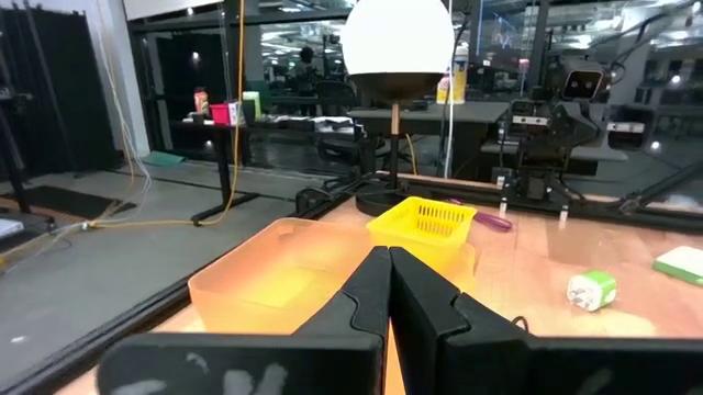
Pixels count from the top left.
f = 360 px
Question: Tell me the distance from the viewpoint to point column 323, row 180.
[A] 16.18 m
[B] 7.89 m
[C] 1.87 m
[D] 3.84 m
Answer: [D] 3.84 m

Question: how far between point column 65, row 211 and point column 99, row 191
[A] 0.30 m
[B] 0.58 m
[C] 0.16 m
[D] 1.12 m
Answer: [B] 0.58 m

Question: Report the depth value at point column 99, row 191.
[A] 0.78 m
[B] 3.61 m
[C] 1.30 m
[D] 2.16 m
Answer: [B] 3.61 m

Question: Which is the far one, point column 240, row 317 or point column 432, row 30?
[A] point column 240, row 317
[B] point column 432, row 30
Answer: [B] point column 432, row 30

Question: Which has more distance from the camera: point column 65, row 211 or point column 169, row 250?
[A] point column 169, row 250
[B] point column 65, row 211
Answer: [B] point column 65, row 211

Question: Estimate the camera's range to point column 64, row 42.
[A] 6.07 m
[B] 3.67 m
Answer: [B] 3.67 m

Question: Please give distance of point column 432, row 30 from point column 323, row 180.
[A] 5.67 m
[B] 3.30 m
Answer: [B] 3.30 m

